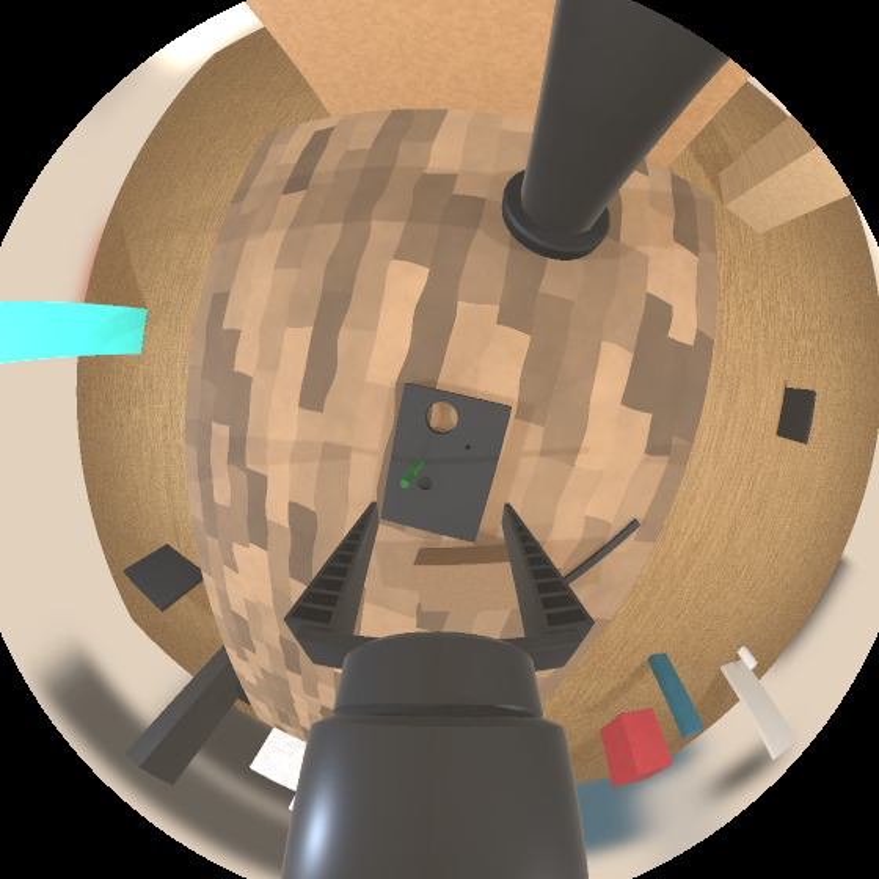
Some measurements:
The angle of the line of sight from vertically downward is 13°.
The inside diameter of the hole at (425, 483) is 12 mm.
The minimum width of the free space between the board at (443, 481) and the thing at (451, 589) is 8 mm.
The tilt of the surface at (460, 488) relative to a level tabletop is 0°.
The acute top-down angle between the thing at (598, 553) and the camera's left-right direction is 45°.
